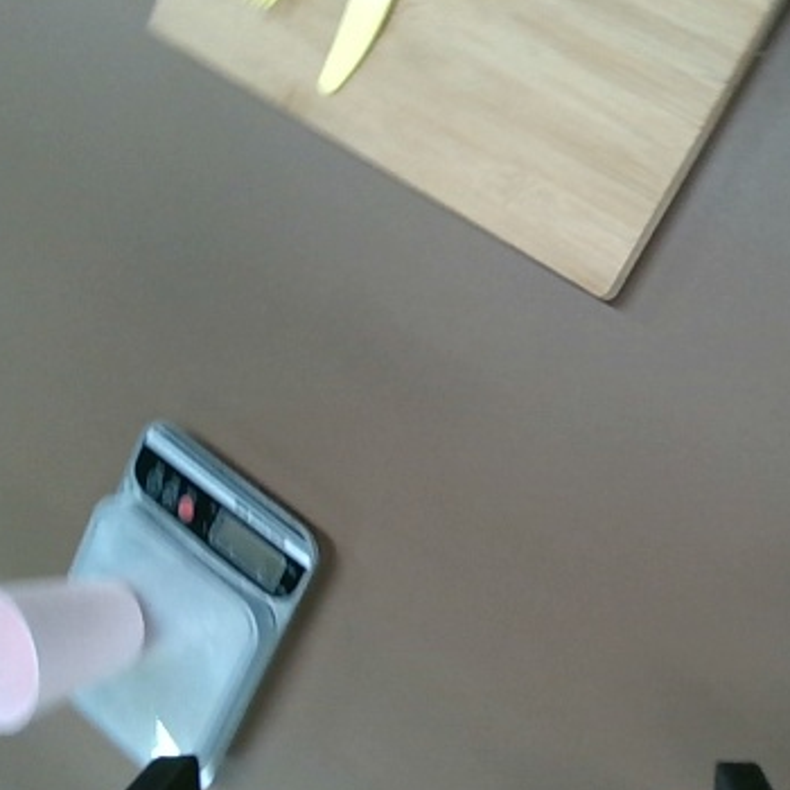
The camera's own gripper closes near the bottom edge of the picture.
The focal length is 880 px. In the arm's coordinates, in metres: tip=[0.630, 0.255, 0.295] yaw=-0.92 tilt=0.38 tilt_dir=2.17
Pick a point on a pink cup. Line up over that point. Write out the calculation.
Pink cup: at (28, 644)
Going straight down, the gripper lands at: (715, 526)
Error right in the picture ≈ -0.339 m
Error up in the picture ≈ -0.061 m
Picture right, in the arm's axes = (cos(yaw), sin(yaw)) = (cos(-0.92), sin(-0.92)) = (0.606, -0.796)
Picture up, in the arm's axes = (-sin(yaw), cos(yaw)) = (0.796, 0.606)
Move = error right · picture right + error up · picture up = -0.339 · (0.606, -0.796) + (-0.061) · (0.796, 0.606) = (-0.254, 0.233) m
Target = tip + move = (0.630, 0.255) + (-0.254, 0.233) = (0.376, 0.488) m
Distance to move = √((-0.254)² + 0.233²) = 0.345 m
Already lined up (within 0.02 m)? 0.345 ≥ 0.02, so no
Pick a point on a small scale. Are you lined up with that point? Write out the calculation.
Small scale: at (217, 560)
Going straight down, the gripper lands at: (715, 526)
Error right in the picture ≈ -0.295 m
Error up in the picture ≈ -0.033 m
Picture right, in the arm's axes = (cos(yaw), sin(yaw)) = (cos(-0.92), sin(-0.92)) = (0.606, -0.796)
Picture up, in the arm's axes = (-sin(yaw), cos(yaw)) = (0.796, 0.606)
Move = error right · picture right + error up · picture up = -0.295 · (0.606, -0.796) + (-0.033) · (0.796, 0.606) = (-0.205, 0.215) m
Target = tip + move = (0.630, 0.255) + (-0.205, 0.215) = (0.425, 0.470) m
Distance to move = √((-0.205)² + 0.215²) = 0.297 m
Lined up (within 0.02 m)? 0.297 ≥ 0.02, so no
